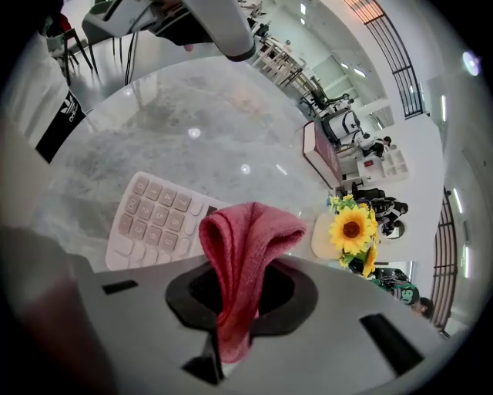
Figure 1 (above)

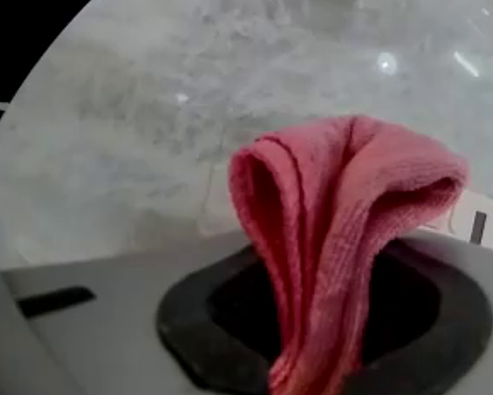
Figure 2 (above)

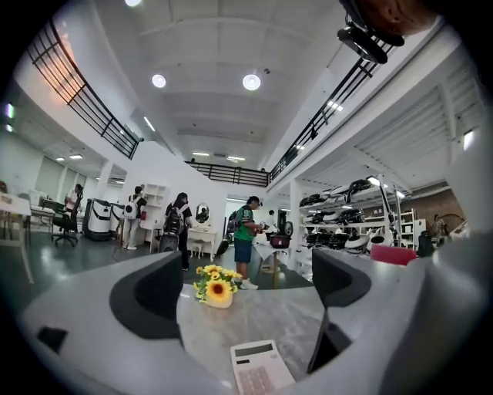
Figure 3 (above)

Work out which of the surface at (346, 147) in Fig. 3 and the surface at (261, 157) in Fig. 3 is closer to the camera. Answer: The surface at (346, 147) in Fig. 3 sits closer.
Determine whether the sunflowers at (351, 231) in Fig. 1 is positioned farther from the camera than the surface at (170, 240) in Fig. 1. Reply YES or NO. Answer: YES
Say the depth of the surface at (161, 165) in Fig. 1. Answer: Maybe 13.3 cm.
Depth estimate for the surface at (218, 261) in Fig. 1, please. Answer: The camera is 7.2 cm from the surface at (218, 261) in Fig. 1.
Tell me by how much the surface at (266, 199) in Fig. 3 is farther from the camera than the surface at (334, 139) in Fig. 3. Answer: About 387.3 cm further away.
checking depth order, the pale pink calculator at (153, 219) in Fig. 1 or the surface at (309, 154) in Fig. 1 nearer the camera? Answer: The pale pink calculator at (153, 219) in Fig. 1 is nearer the lens.
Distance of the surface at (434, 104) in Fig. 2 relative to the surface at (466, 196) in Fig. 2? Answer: It comes to 6.6 cm.
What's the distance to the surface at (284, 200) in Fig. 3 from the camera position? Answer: 556.0 cm or so.
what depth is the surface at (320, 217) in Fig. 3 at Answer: Looks like 198.1 cm.
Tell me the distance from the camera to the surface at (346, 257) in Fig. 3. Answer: It's 6.9 cm away.
